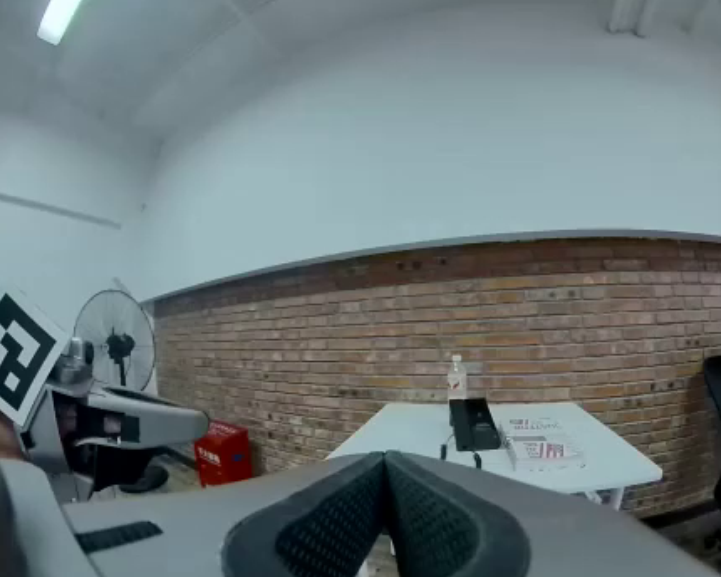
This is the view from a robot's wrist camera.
- How far is it from the telephone at (477, 425) over to pixel (280, 378)? Answer in a sentence.
- The direct distance between the telephone at (477, 425) and pixel (280, 378) works out to 110 centimeters.
- How far into the scene is the telephone at (477, 425), counting from the camera? Answer in a sentence.
- The telephone at (477, 425) lies at roughly 59 centimeters from the camera.
- Find which of pixel (290, 351) and pixel (493, 202) lies farther from the camera. Answer in a sentence.
- Comparing pixel (290, 351) with pixel (493, 202), the object at greater depth is pixel (290, 351).
